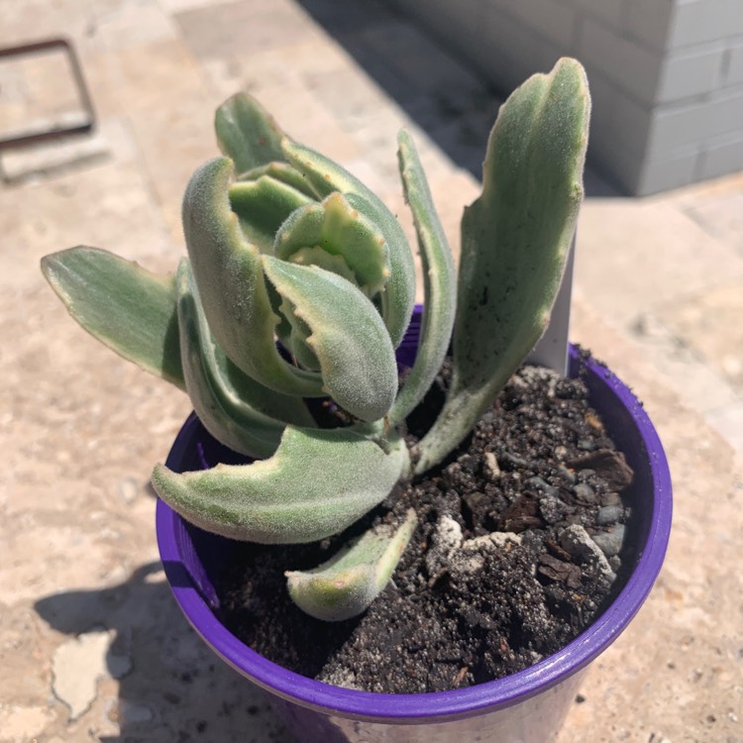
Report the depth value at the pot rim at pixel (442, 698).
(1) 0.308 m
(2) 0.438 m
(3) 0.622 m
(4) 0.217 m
(1)
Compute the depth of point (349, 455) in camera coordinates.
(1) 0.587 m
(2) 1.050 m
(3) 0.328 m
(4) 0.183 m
(3)
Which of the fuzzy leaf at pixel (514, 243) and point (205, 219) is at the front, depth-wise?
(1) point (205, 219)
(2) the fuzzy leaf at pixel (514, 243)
(1)
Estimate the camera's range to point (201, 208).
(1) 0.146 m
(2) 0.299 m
(2)
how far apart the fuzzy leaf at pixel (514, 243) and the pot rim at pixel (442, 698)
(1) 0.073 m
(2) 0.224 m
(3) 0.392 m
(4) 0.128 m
(4)
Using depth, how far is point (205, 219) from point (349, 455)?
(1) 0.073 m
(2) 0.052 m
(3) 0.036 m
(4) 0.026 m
(1)
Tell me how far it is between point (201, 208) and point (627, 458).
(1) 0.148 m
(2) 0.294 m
(1)
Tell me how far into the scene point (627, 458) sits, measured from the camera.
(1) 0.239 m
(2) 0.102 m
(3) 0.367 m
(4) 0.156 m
(3)
